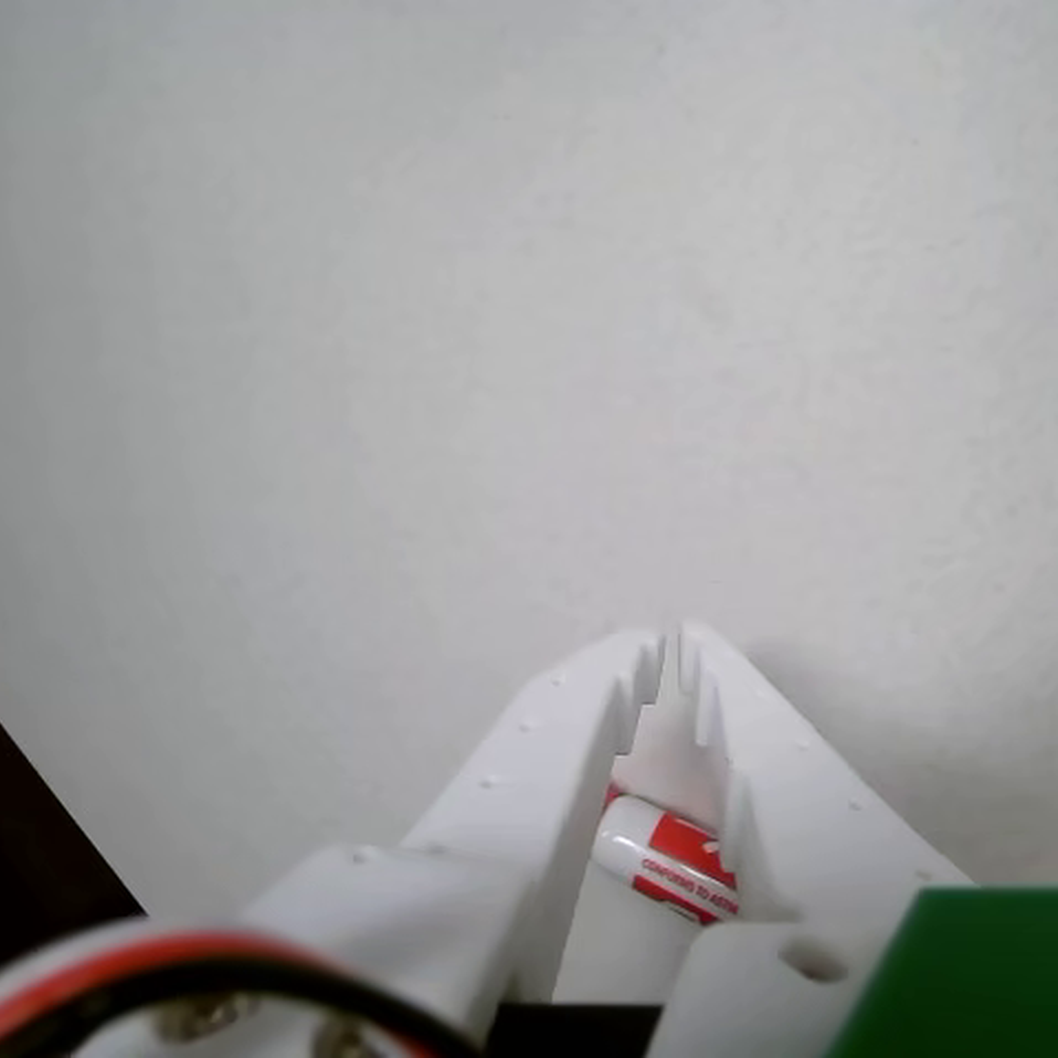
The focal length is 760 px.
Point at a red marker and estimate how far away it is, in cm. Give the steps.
Pixel: (668, 858)
Edges: (649, 898), (689, 822)
Apparent size = sqrt((689 - 649)**2 + (898 - 822)**2) = 86 px
Real size ~ 1.8 cm
Depth = focal length * real size / apparent size = 760 * 1.8 / 86 = 15.9 cm
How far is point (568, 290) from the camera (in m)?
0.17
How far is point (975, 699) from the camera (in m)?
0.15
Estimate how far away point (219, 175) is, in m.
0.20
